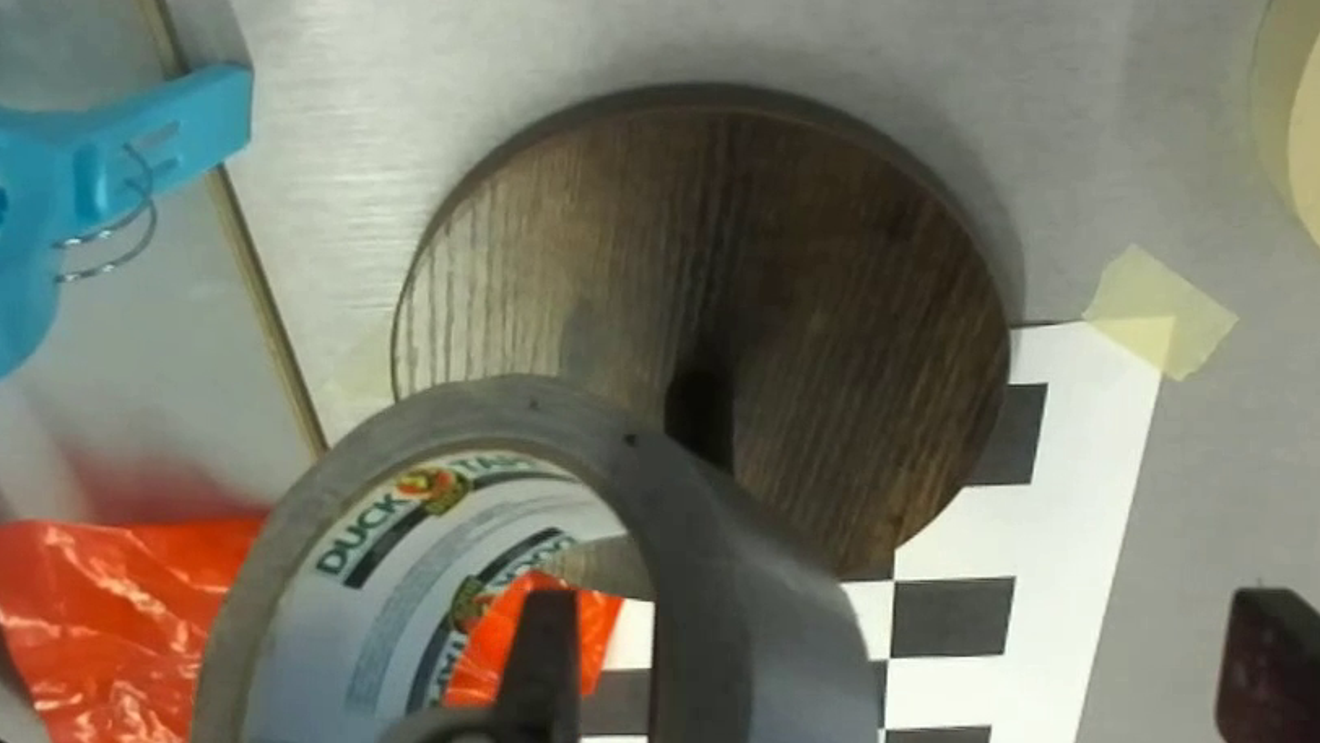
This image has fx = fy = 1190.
more distant: the cream tape at column 1155, row 312 or the thick grey duct-tape roll: The cream tape
the cream tape at column 1155, row 312 width across: 0.9 inches
